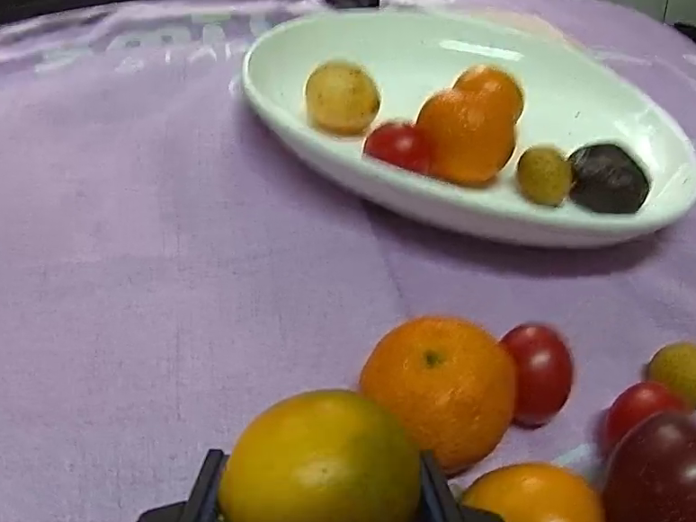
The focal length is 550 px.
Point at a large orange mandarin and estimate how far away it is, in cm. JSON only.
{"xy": [441, 374], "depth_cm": 13.7}
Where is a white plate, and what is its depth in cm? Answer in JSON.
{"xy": [415, 54], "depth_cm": 33.6}
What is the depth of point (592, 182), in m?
0.225
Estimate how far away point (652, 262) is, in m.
0.227
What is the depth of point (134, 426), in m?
0.156
